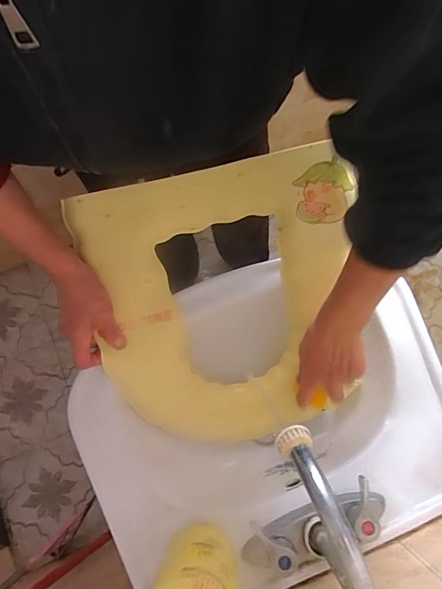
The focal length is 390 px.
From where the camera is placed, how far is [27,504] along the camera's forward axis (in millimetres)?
1133

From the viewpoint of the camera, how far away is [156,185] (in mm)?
470

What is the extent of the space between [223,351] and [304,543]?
0.345 m

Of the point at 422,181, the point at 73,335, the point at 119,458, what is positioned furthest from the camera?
the point at 119,458

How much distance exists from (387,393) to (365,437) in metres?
0.068

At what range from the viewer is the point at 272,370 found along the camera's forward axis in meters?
0.579

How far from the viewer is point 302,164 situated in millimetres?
469

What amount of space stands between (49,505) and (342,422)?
3.206 ft

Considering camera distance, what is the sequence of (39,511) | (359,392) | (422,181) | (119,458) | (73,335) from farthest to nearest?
1. (39,511)
2. (359,392)
3. (119,458)
4. (73,335)
5. (422,181)

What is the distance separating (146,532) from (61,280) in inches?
13.12

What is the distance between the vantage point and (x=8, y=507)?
1126mm

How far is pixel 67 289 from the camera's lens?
44.8 centimetres

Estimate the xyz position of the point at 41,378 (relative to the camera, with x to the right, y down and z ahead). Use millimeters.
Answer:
(-569, 267, 1224)

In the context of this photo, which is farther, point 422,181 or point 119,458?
point 119,458

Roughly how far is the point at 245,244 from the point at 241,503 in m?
0.725

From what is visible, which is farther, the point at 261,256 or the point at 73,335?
the point at 261,256

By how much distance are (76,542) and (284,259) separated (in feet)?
3.430

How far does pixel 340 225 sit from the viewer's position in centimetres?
49.2

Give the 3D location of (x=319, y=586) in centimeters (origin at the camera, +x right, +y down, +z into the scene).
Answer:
(11.2, 33.2, 43.9)

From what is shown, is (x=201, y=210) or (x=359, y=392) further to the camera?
(x=359, y=392)

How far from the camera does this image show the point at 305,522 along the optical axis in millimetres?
461

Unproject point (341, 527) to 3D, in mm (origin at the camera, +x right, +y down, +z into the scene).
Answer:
(86, 166, 276)

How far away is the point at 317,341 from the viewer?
0.490 metres
